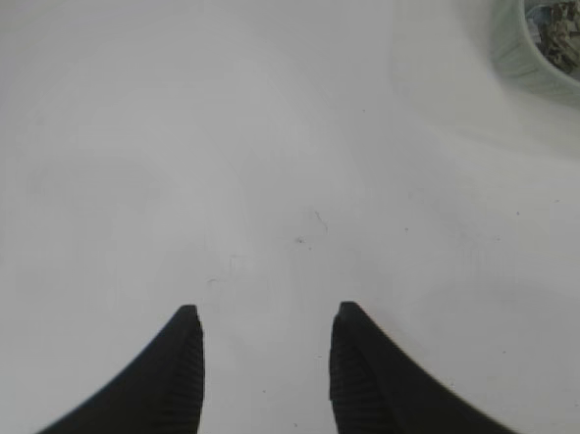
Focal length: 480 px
[request] From the tips of the fingers, how far forward along the approach axis is the basket @ (533, 59)?
[reply] 9.0 cm
[request] Need the vertical delta between the gripper's pointing axis and the basket @ (533, 59) in gripper coordinates.
[reply] Up by 5.1 cm
[request] Exercise: find the lateral displacement from the fingertips to the basket @ (533, 59).
[reply] Right by 10.4 cm
